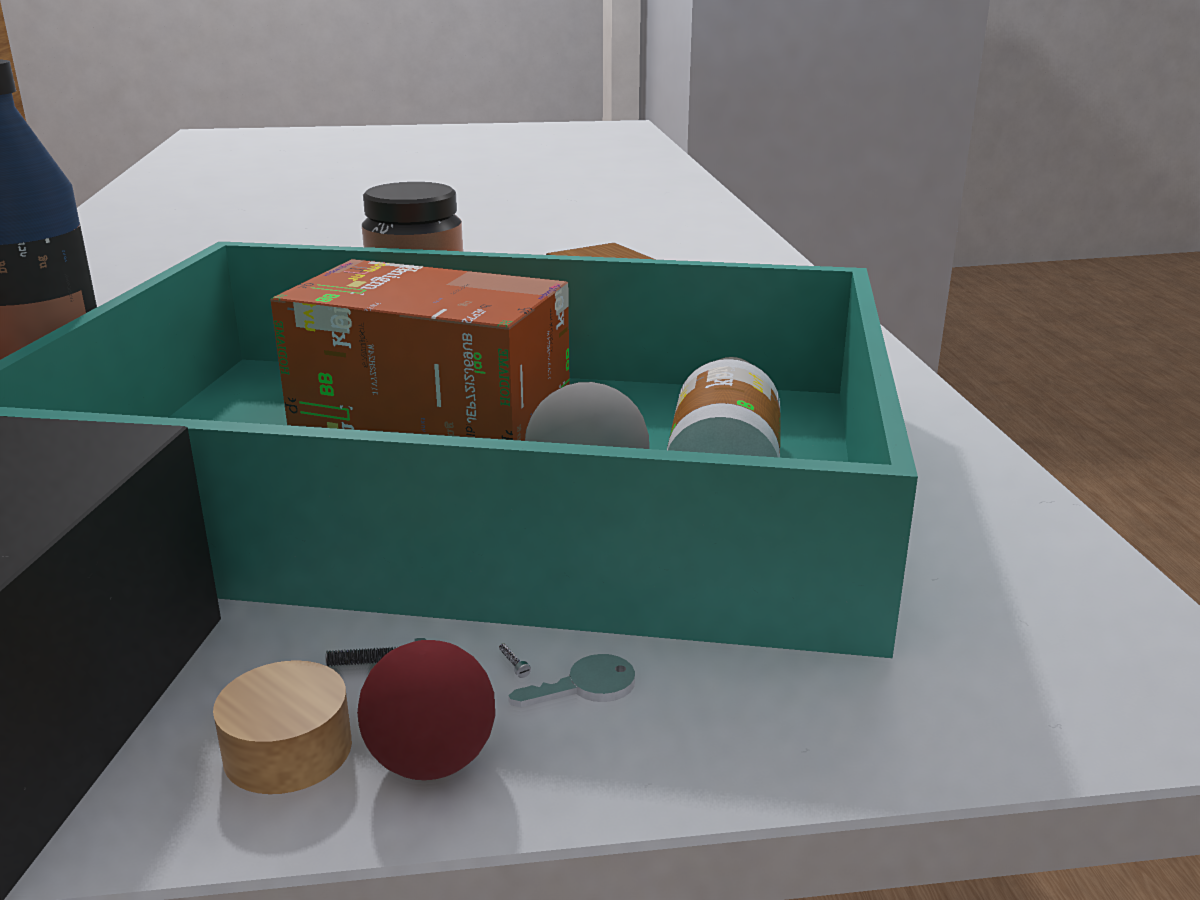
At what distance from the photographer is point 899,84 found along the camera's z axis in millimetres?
1794

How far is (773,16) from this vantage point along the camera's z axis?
1.723m

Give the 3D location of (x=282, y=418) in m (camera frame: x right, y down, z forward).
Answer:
(-0.173, -0.017, 0.596)

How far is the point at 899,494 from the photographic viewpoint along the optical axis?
1.233 feet

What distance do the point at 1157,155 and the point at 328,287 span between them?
11.234 feet

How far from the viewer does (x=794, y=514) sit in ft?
1.263

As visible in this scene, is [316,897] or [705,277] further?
[705,277]

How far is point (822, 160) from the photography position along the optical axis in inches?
72.07

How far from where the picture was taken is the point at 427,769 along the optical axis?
12.93 inches

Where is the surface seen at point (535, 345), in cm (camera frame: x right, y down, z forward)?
(-3.2, -5.2, 54.8)

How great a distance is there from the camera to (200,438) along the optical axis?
1.341 feet

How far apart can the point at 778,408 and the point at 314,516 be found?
0.226m

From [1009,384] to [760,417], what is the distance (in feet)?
7.120

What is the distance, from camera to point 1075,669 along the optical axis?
398 mm

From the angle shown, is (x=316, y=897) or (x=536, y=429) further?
(x=536, y=429)

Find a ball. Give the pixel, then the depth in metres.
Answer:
(426, 710), 0.323 metres

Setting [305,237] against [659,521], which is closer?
[659,521]

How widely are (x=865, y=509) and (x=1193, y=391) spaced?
2.402m

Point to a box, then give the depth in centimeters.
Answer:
(420, 350), 53.5 centimeters
